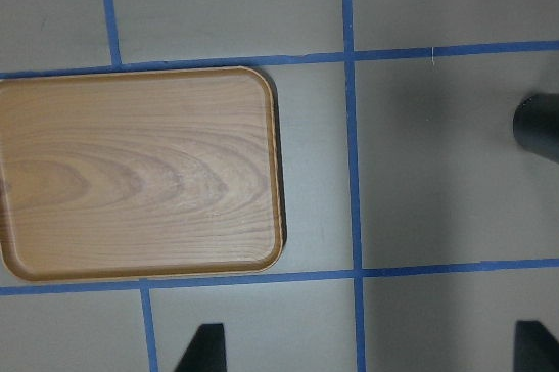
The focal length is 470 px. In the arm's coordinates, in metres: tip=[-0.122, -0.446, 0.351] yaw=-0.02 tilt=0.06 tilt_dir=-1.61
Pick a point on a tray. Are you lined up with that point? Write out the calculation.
Tray: at (137, 174)
Where the gripper would land: (341, 163)
Gap right in the image ~ -0.222 m
Gap up in the image ~ -0.009 m
Image right, in the arm's axes = (cos(yaw), sin(yaw)) = (cos(-0.02), sin(-0.02)) = (1.000, -0.020)
Image up, in the arm's axes = (-sin(yaw), cos(yaw)) = (0.020, 1.000)
Move = gap right * image right + gap up * image up = -0.222 * (1.000, -0.020) + (-0.009) * (0.020, 1.000) = (-0.222, -0.005) m
Target = tip + move = (-0.122, -0.446) + (-0.222, -0.005) = (-0.344, -0.451) m
Length of the move = sqrt((-0.222)**2 + (-0.005)**2) = 0.222 m
Lined up (within 0.02 m)? 0.222 >= 0.02, so no
